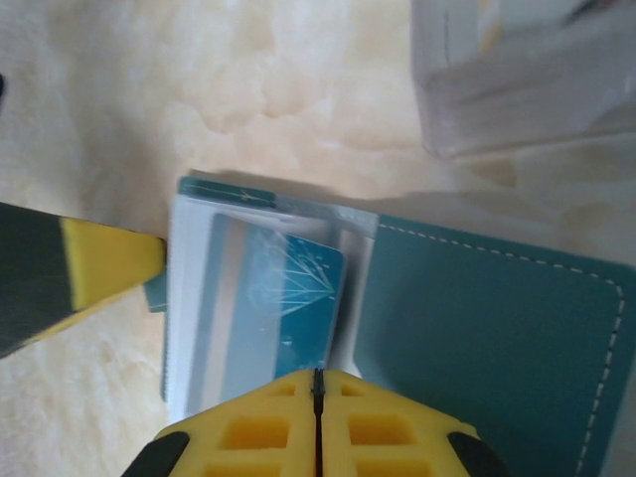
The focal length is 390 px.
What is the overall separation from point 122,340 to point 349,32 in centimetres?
19.2

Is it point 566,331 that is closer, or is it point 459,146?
point 566,331

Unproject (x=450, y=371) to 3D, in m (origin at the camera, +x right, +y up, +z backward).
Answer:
(0.030, -0.029, -0.088)

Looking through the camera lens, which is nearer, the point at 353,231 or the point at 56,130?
the point at 353,231

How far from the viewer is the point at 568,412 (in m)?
0.075

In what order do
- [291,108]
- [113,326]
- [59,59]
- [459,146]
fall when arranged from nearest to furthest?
[459,146] → [291,108] → [113,326] → [59,59]

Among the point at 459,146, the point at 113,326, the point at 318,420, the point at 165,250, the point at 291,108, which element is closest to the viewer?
the point at 318,420

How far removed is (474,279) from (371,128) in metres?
0.052

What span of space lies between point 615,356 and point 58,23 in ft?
1.083

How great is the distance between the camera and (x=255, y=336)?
12.5 centimetres

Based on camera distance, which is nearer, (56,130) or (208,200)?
(208,200)

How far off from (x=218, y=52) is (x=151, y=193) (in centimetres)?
7.4

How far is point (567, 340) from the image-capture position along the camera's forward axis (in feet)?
0.244

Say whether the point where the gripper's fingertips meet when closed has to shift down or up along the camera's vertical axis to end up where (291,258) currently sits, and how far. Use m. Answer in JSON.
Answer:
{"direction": "up", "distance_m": 0.031}

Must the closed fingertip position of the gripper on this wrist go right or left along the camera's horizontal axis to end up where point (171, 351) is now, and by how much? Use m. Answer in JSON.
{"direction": "left", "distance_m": 0.058}

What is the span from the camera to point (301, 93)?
0.419 ft

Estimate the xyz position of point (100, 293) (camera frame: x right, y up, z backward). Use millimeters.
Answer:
(-84, -20, -149)

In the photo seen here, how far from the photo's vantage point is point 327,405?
7.2 centimetres

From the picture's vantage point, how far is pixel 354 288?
0.113m

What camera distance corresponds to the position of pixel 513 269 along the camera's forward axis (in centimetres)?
8.1

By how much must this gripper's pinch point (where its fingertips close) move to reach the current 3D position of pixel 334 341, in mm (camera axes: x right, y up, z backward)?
(4, 6, -24)

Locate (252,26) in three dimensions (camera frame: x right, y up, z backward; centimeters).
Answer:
(-2.4, 7.8, -14.0)

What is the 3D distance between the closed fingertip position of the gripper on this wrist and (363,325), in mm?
21

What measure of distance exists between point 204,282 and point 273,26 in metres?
0.093

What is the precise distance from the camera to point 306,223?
11.9 cm

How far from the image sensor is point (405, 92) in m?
0.105
